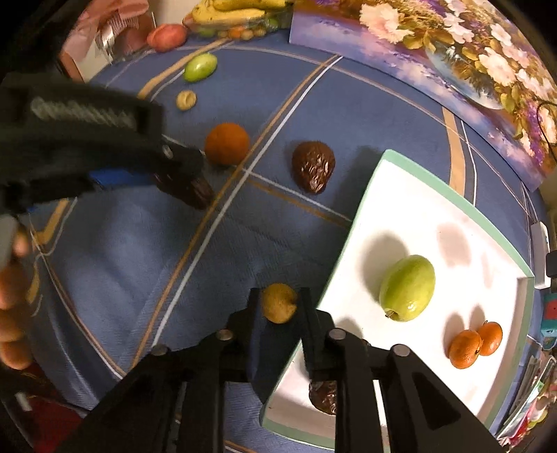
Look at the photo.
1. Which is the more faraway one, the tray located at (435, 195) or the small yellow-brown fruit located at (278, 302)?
The tray
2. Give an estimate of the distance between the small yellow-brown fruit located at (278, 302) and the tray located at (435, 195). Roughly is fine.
~17 cm
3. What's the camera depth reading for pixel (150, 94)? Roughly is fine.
~21 cm
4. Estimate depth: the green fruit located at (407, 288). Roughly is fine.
~11 cm
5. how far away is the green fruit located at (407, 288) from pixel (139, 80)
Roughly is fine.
~46 cm
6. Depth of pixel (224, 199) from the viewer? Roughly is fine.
~17 cm
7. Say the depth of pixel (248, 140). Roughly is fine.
~17 cm
